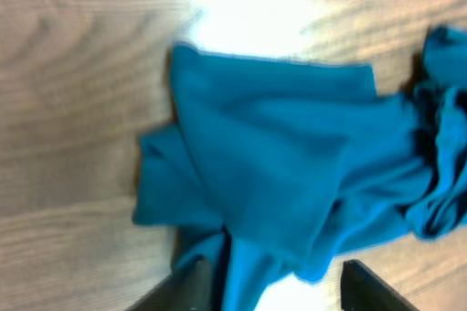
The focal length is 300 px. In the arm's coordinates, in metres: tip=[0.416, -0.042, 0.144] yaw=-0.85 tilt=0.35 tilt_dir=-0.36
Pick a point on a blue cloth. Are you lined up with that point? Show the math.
Blue cloth: at (302, 168)
Going straight down, the gripper lands at: (223, 165)
Gap right in the picture ≈ 0.053 m
Gap up in the picture ≈ -0.003 m
Picture right, in the arm's axes = (cos(yaw), sin(yaw)) = (cos(-0.85), sin(-0.85)) = (0.660, -0.751)
Picture up, in the arm's axes = (-sin(yaw), cos(yaw)) = (0.751, 0.660)
Move = gap right · picture right + gap up · picture up = 0.053 · (0.660, -0.751) + (-0.003) · (0.751, 0.660) = (0.033, -0.042) m
New position = tip + move = (0.416, -0.042) + (0.033, -0.042) = (0.449, -0.084) m
Distance to move = √(0.033² + (-0.042)²) = 0.053 m
Lined up (within 0.02 m)? 0.053 ≥ 0.02, so no
